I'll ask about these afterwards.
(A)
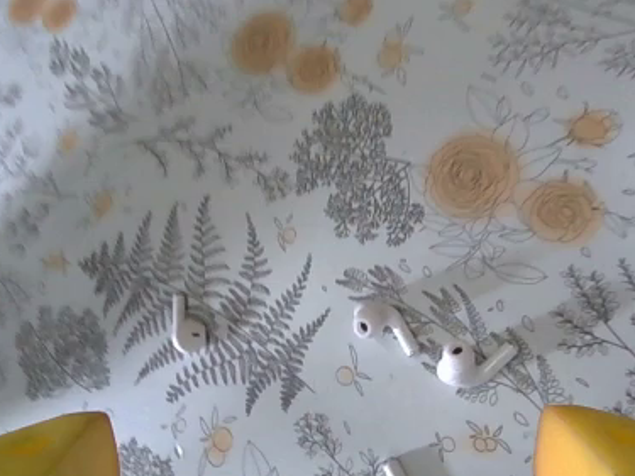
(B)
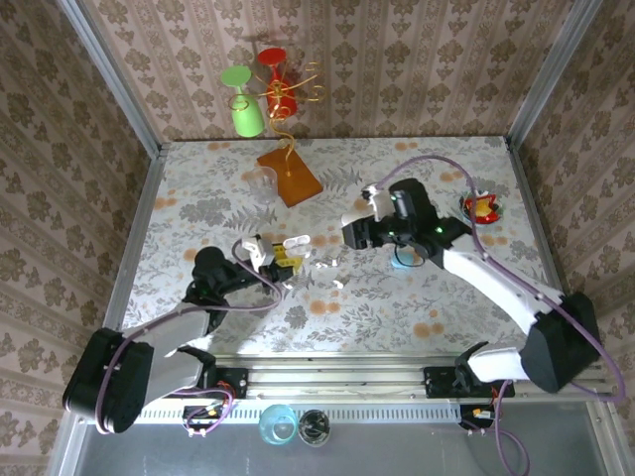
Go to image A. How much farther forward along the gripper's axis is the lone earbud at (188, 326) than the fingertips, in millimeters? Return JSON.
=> {"value_mm": 194}
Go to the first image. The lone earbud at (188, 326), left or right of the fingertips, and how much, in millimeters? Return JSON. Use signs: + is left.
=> {"left_mm": 63}
